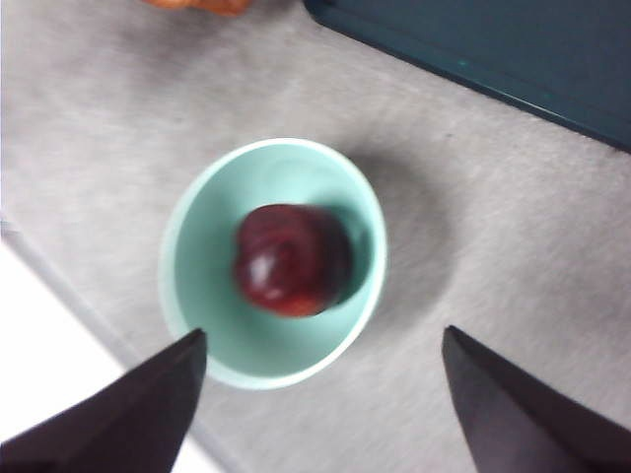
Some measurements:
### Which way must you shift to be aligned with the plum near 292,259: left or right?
To center on the plum near 292,259, the arm must translate left.

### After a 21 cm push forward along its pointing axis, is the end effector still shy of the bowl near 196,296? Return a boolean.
False

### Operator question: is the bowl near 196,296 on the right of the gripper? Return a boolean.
False

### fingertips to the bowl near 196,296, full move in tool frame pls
The fingertips will meet the bowl near 196,296 after a gripper-frame move of 7.3 cm to the left, 5.3 cm down and 12.2 cm forward.

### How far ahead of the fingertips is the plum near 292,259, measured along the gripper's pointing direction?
The remaining forward travel before the fingers are even with the plum near 292,259 is 8.8 cm.

